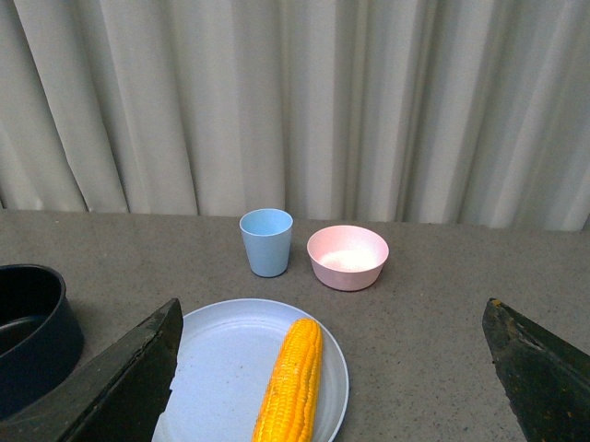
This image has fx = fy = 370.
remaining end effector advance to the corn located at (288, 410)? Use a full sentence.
Along the gripper's pointing direction, the corn located at (288, 410) lies ahead of the fingertips by 116 mm.

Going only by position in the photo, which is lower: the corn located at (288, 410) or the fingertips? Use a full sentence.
The corn located at (288, 410) is lower in the photo.

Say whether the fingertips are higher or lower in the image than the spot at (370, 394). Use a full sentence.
The fingertips are higher in the image.

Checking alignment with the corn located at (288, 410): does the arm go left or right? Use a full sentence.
To center on the corn located at (288, 410), the arm must translate left.

